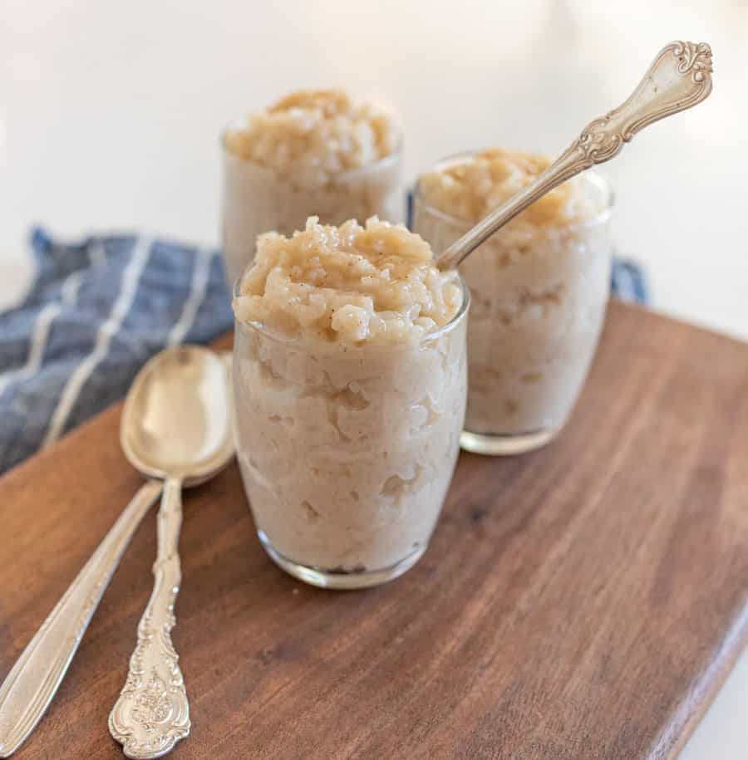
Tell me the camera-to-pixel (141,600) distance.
18.4 inches.
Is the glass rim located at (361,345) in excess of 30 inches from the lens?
No.
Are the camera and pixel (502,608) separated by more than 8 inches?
Yes.
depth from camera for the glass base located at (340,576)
18.8 inches.
